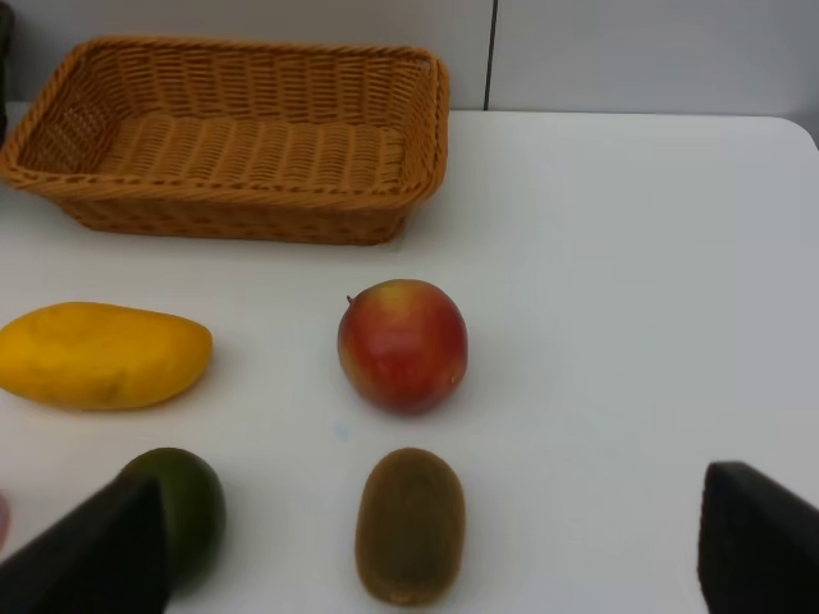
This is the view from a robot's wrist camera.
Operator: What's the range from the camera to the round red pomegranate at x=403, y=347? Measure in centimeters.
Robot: Depth: 41.3 centimeters.
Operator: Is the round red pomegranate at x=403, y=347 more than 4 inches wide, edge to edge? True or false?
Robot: False.
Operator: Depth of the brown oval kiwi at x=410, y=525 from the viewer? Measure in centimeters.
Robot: 36.8 centimeters or so.
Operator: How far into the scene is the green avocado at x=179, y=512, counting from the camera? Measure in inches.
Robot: Depth: 14.4 inches.
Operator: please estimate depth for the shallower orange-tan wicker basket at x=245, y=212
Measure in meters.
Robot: The shallower orange-tan wicker basket at x=245, y=212 sits about 0.523 meters away.
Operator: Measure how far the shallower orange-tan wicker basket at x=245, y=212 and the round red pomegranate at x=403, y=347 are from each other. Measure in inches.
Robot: 6.9 inches
